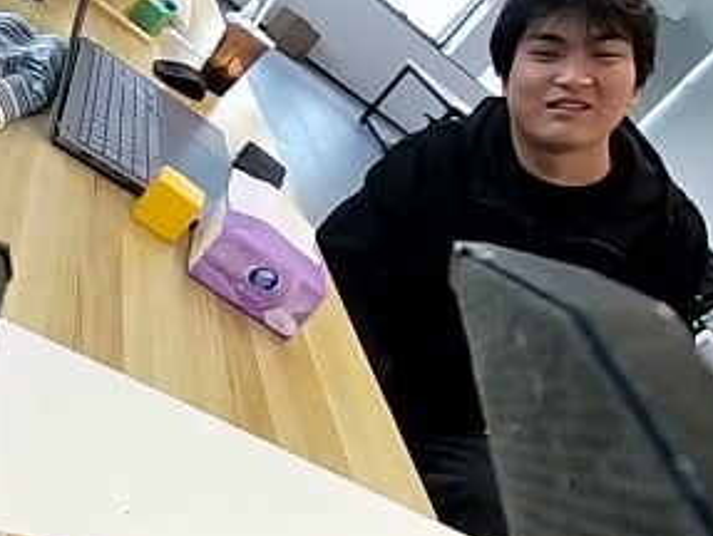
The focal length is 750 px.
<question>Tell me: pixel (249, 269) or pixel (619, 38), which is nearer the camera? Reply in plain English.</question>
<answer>Depth-wise, of pixel (249, 269) and pixel (619, 38), the nearer is pixel (249, 269).</answer>
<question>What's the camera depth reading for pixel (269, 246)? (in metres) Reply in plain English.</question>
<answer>The distance from the camera to pixel (269, 246) is 0.664 m.</answer>
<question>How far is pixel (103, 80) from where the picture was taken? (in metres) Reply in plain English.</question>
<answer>The distance from the camera to pixel (103, 80) is 0.815 m.</answer>
